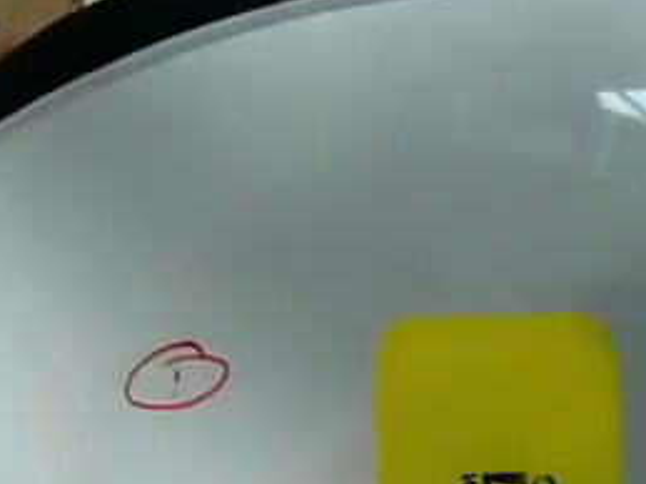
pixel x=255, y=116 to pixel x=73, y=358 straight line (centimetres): 12
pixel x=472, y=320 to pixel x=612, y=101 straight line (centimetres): 14
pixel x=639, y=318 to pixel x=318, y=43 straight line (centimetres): 17
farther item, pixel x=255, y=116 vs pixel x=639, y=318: pixel x=255, y=116
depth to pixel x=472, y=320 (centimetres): 9
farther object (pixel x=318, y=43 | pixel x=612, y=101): pixel x=318, y=43
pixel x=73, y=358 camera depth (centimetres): 20
